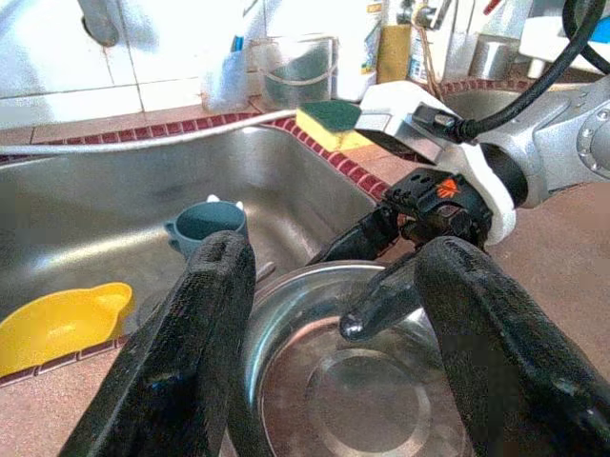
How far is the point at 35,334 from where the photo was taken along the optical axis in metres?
0.356

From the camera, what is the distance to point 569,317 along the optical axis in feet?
0.786

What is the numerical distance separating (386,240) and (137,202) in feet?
1.221

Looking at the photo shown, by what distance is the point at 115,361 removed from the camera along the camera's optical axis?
63 millimetres

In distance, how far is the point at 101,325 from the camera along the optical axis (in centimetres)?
37.5

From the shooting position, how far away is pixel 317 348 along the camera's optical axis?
0.224 metres

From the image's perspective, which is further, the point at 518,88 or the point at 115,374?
the point at 518,88

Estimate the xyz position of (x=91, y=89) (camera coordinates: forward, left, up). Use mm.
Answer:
(495, 282, 179)

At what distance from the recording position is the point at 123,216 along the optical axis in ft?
1.654

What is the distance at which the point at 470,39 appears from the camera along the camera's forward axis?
0.674 metres

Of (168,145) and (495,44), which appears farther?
(495,44)

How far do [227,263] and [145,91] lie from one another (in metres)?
0.525

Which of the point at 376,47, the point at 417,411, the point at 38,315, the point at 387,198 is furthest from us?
the point at 376,47

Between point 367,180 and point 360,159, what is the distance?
43 mm

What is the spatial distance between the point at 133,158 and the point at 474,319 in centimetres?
48.0

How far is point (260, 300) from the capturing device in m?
0.221

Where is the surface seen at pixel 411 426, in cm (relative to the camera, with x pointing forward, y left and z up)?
(19.1, -5.2, -10.1)

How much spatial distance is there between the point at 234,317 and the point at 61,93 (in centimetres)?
53.3

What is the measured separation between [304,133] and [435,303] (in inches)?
16.07

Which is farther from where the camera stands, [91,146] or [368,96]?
[91,146]

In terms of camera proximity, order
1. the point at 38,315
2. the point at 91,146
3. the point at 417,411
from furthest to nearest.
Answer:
the point at 91,146 → the point at 38,315 → the point at 417,411

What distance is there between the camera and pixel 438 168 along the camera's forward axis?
0.743ft

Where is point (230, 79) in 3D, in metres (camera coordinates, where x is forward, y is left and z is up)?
(0.514, 0.105, 0.198)
